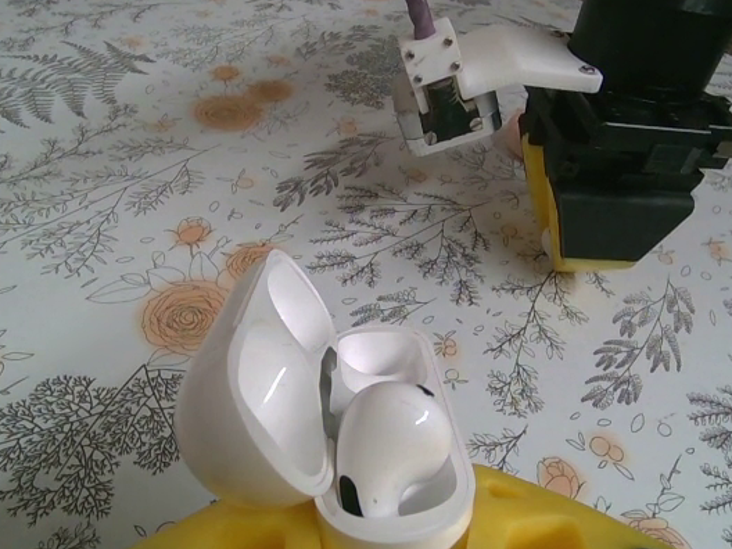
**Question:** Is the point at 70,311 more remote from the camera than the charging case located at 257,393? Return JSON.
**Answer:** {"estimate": true}

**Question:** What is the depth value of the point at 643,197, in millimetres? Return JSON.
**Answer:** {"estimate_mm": 220}

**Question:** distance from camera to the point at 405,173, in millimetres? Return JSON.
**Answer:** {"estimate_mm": 327}

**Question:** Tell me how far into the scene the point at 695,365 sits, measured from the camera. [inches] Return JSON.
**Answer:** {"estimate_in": 9.5}

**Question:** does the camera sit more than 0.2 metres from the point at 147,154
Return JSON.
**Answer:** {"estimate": true}

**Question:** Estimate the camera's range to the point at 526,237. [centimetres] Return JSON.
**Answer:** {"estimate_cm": 29.7}

